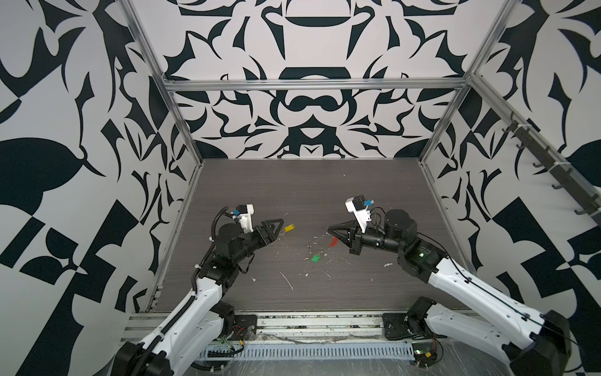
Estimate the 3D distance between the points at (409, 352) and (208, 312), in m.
0.602
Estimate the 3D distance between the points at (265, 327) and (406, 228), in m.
0.553
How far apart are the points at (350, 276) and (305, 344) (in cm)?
26.3
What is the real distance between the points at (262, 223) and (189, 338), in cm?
32.3
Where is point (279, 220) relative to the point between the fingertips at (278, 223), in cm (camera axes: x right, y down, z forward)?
1.0, -1.5, -3.6
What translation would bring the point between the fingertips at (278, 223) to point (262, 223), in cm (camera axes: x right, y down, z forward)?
-4.0, -1.3, -7.8
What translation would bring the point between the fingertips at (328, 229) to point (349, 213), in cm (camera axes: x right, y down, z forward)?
4.8, -5.3, -6.2
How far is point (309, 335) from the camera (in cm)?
74.1
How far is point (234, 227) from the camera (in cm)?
63.3
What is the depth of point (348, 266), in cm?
88.8
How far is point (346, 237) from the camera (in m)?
0.673
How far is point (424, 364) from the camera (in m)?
0.694
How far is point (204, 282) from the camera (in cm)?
56.7
